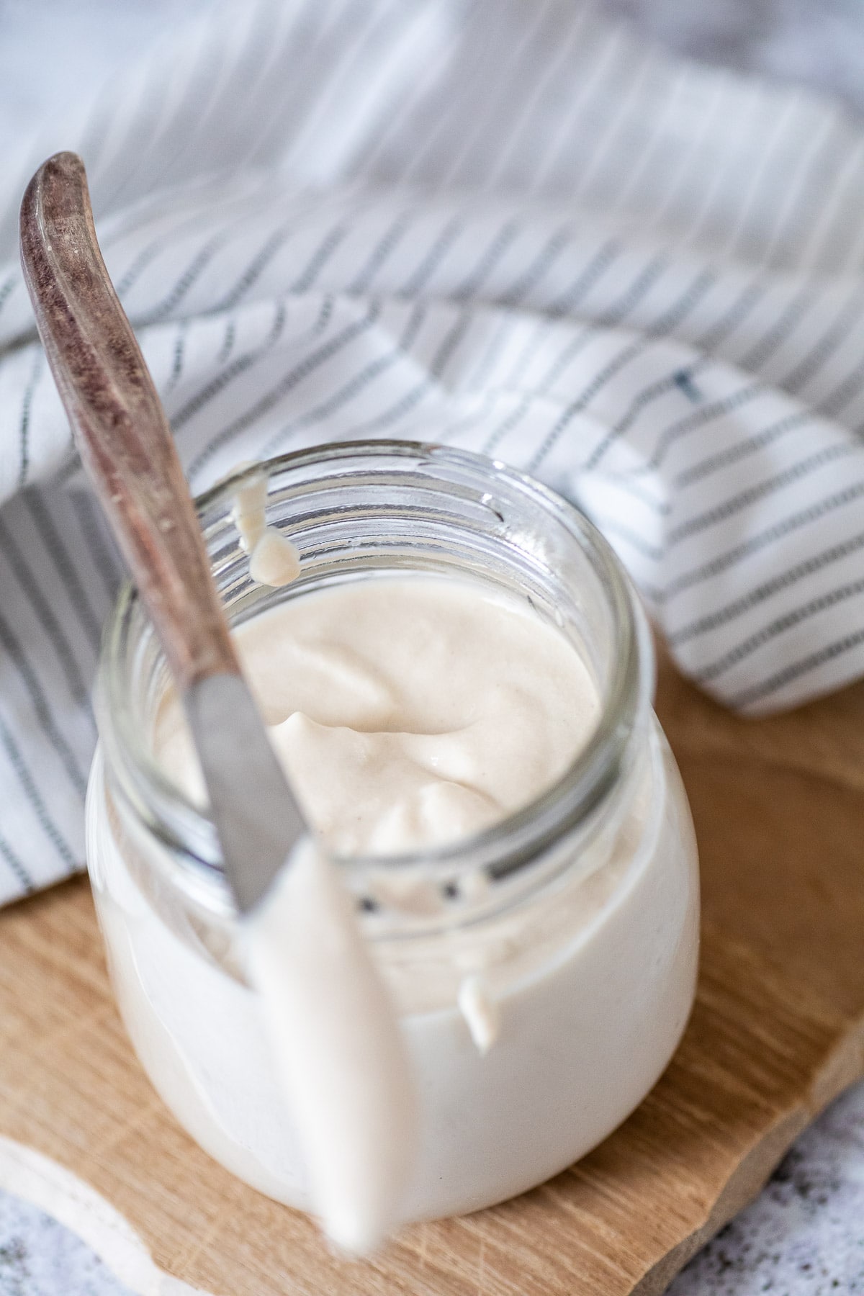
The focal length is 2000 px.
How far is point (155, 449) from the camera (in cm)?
26.5
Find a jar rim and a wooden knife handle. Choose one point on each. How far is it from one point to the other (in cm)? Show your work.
Jar rim: pixel (489, 840), depth ≈ 24.6 cm
Wooden knife handle: pixel (118, 421), depth ≈ 26.7 cm
Offset in the image plane ≈ 7.3 cm
Depth offset = 26.7 − 24.6 = 2.1 cm
Total distance = √(offset in the image plane² + depth offset²) = √(7.3² + 2.1²) = 7.6 cm
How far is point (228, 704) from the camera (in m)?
0.242
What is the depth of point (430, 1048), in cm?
26.4
